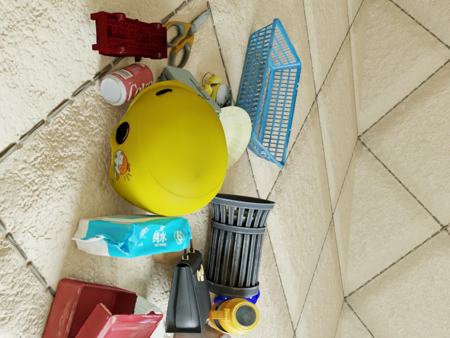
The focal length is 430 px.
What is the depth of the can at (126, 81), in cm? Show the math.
Edge pixels: (102, 96), (150, 69)
Actual size across the line of sight ≈ 9.7 cm
Size in pixels = √((150 − 102)² + (96 − 69)²) = 55 px
Depth = focal length × actual size ÷ size in pixels = 430 × 9.7 ÷ 55 = 75.8 cm
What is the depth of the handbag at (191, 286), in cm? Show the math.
Edge pixels: (191, 239), (176, 333)
Actual size across the line of sight ≈ 20.0 cm
Size in pixels = √((191 − 176)² + (333 − 239)²) = 95 px
Depth = focal length × actual size ÷ size in pixels = 430 × 20.0 ÷ 95 = 90.5 cm
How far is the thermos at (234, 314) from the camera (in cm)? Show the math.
Edge pixels: (208, 316), (259, 316)
Actual size across the line of sight ≈ 11.7 cm
Size in pixels = 259 − 208 = 51 px
Depth = focal length × actual size ÷ size in pixels = 430 × 11.7 ÷ 51 = 98.6 cm
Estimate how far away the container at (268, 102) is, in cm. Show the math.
Edge pixels: (278, 18), (256, 154)
Actual size across the line of sight ≈ 40.1 cm
Size in pixels = √((278 − 256)² + (154 − 18)²) = 138 px
Depth = focal length × actual size ÷ size in pixels = 430 × 40.1 ÷ 138 = 124.9 cm
